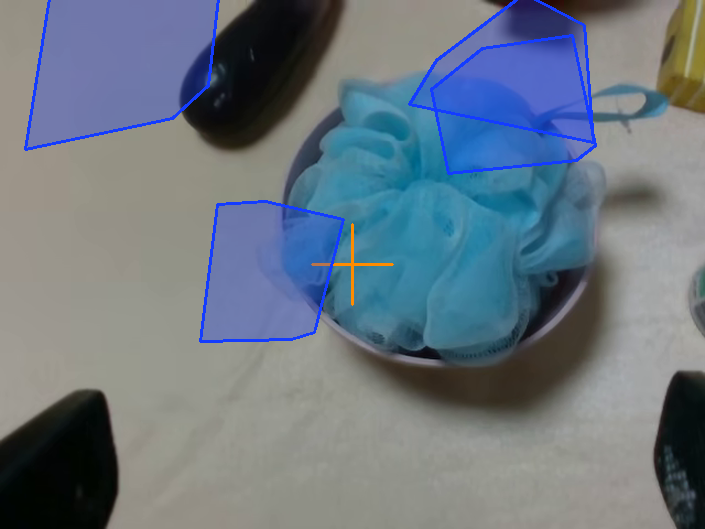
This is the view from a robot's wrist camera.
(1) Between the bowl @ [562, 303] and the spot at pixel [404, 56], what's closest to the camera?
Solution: the bowl @ [562, 303]
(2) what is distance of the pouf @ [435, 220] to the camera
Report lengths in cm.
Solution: 26.2 cm
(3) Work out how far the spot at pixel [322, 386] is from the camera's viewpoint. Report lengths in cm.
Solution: 35.3 cm
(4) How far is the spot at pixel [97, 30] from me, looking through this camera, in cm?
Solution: 43.7 cm
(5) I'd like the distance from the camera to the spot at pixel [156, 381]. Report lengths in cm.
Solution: 35.5 cm
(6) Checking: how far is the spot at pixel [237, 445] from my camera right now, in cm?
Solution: 34.3 cm
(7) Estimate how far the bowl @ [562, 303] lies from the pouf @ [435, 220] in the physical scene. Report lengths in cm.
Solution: 7.7 cm
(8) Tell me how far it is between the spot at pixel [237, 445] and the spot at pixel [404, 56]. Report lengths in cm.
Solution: 25.7 cm
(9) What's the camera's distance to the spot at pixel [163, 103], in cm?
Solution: 41.7 cm
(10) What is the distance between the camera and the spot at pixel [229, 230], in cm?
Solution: 38.6 cm
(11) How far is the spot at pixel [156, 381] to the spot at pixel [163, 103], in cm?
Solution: 17.3 cm
